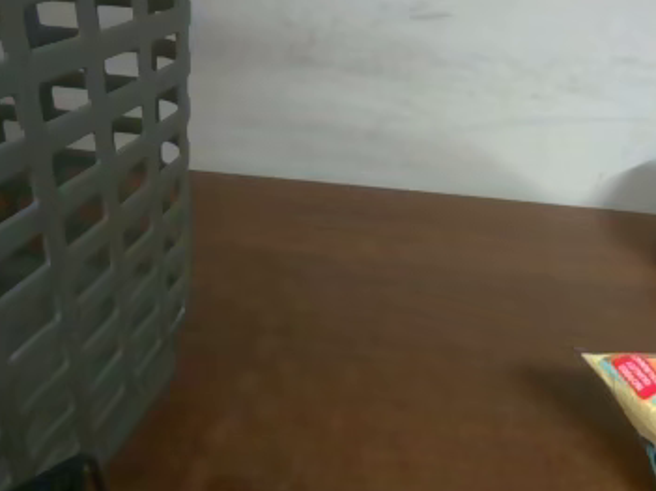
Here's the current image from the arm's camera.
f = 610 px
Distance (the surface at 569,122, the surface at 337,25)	23.8 cm
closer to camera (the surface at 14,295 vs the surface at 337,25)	the surface at 14,295
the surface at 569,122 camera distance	56.6 cm
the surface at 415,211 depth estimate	58.3 cm
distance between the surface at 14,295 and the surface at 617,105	52.8 cm
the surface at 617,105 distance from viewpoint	54.9 cm
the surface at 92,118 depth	23.0 cm
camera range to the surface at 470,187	61.9 cm
